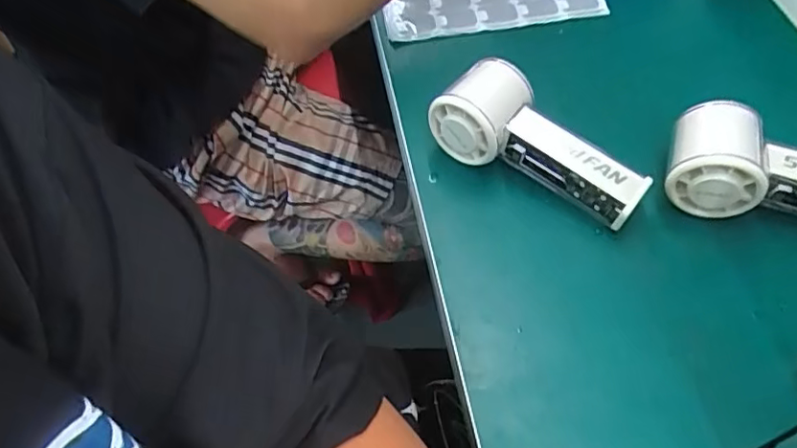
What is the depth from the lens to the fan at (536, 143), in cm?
41.8
